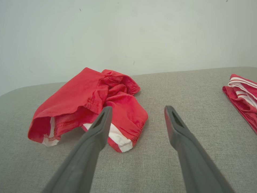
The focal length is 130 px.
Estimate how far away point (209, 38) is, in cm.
51.7
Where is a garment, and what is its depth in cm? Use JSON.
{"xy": [89, 104], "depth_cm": 20.3}
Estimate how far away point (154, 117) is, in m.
0.254
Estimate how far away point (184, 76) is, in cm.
39.4
